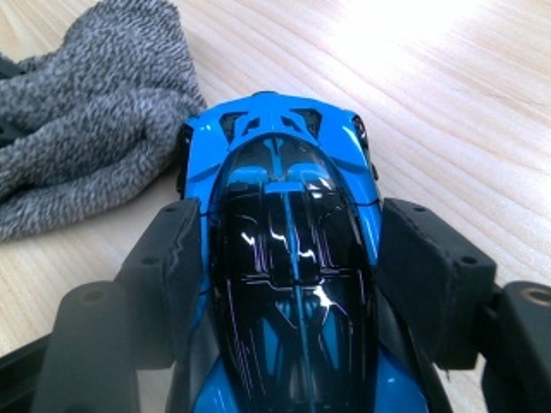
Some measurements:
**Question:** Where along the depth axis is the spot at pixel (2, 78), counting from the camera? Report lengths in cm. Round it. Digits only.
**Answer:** 13

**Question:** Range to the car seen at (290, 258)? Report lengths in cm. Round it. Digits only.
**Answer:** 8

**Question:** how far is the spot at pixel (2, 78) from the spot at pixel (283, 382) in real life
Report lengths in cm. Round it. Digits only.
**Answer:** 14

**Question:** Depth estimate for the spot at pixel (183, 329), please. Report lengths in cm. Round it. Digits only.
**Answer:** 8

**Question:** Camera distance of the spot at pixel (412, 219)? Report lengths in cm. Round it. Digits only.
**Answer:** 8

